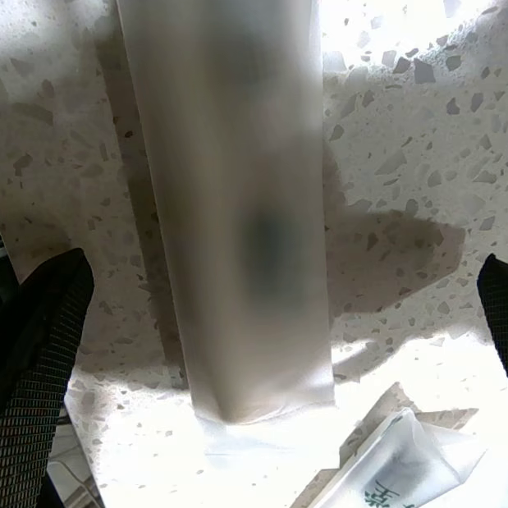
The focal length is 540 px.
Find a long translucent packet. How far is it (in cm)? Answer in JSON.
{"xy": [235, 204], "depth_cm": 12.2}
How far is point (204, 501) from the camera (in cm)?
18.2
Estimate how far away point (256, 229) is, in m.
0.13
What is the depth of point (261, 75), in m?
0.11
